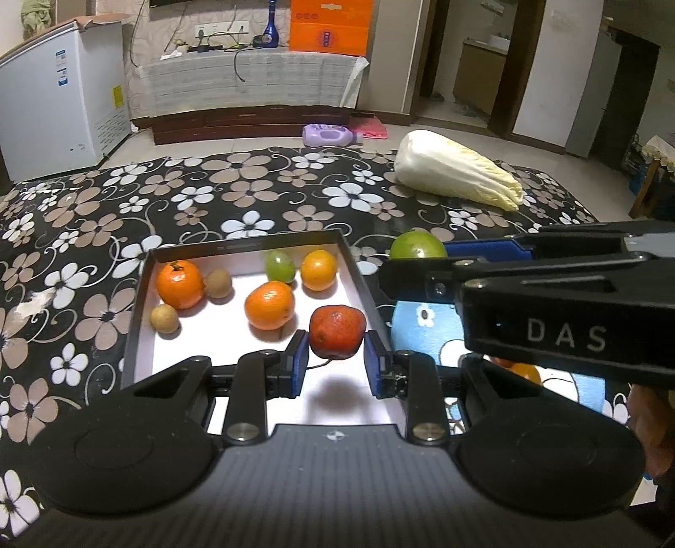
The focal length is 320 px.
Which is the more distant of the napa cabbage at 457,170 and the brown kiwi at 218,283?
The napa cabbage lies farther out.
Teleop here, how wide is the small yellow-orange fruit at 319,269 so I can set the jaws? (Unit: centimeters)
Something like 3.2 centimeters.
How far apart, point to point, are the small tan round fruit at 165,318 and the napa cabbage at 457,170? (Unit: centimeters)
Around 38.5 centimeters, point to point.
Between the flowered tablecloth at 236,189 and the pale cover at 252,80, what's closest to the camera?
I'd say the flowered tablecloth.
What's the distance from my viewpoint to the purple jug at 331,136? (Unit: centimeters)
About 157.1 centimeters.
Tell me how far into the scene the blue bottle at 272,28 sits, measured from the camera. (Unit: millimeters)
It's roughly 1426 millimeters from the lens.
